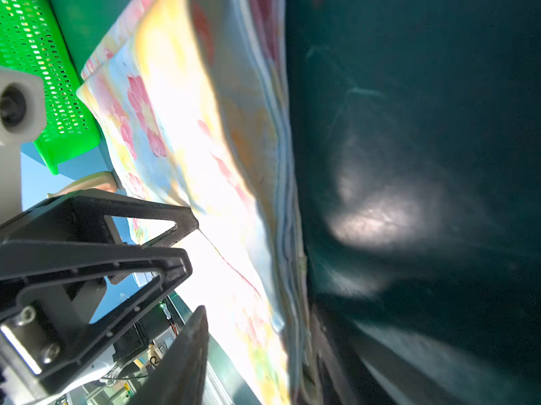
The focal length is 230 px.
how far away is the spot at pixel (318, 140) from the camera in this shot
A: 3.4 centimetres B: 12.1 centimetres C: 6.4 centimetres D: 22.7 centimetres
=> C
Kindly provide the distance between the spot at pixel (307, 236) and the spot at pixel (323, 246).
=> 0.6 centimetres.
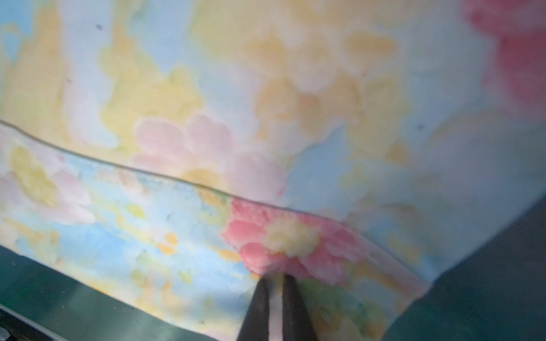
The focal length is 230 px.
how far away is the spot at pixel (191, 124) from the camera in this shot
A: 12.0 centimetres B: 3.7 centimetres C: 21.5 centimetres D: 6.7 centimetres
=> D
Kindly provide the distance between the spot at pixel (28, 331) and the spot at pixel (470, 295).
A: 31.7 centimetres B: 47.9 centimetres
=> B
